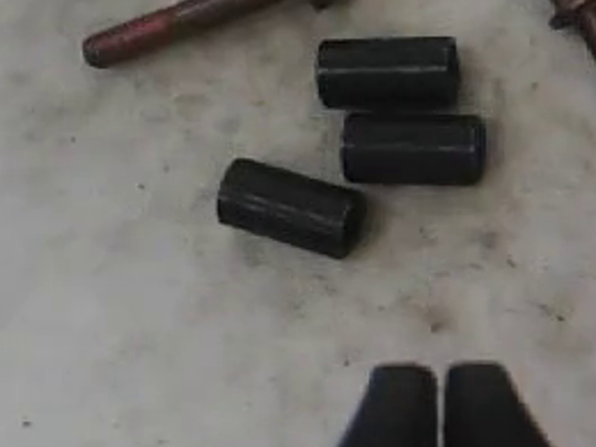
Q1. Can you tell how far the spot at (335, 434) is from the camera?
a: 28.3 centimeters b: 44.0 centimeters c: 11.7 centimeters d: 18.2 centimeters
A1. a

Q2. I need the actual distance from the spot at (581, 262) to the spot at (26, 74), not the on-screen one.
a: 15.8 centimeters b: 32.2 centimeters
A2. a

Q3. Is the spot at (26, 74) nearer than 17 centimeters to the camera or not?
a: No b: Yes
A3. a

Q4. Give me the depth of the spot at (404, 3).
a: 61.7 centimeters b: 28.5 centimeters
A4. b

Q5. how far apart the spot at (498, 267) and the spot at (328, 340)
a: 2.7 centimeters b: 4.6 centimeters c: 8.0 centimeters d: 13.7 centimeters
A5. b

